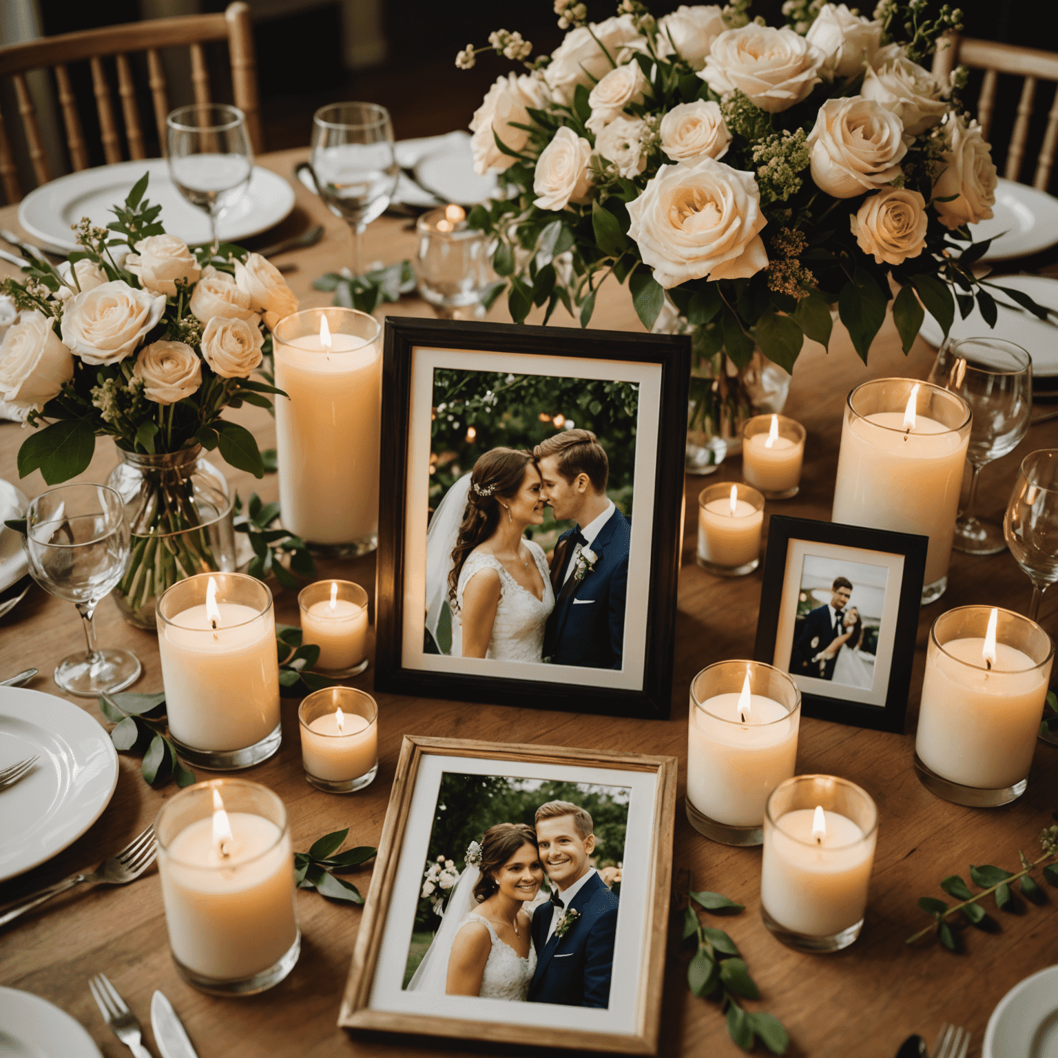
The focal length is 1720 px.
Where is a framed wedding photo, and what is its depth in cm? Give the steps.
Pixel: (530, 513)
Edges: (527, 329), (536, 707)
Size in the image = √((536 − 527)² + (707 − 329)²) = 378 px
Physical size ≈ 25.3 cm
Depth = focal length × physical size / size in the image = 1720 × 25.3 / 378 = 115.1 cm
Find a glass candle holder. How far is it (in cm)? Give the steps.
Pixel: (328, 428)
Edges: (326, 310), (333, 554)
Size in the image = √((333 − 326)² + (554 − 310)²) = 244 px
Physical size ≈ 17.9 cm
Depth = focal length × physical size / size in the image = 1720 × 17.9 / 244 = 126.2 cm
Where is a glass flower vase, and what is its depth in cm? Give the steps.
Pixel: (171, 526)
Edges: (149, 627), (185, 450)
Size in the image = √((185 − 149)² + (627 − 450)²) = 181 px
Physical size ≈ 12.8 cm
Depth = focal length × physical size / size in the image = 1720 × 12.8 / 181 = 121.6 cm
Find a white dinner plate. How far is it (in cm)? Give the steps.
Pixel: (177, 211)
Edges: (20, 204), (293, 204)
Size in the image = 293 − 20 = 273 px
Physical size ≈ 27.1 cm
Depth = focal length × physical size / size in the image = 1720 × 27.1 / 273 = 170.7 cm
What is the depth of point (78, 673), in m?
1.184
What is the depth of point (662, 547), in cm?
114.2
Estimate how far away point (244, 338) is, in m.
1.132
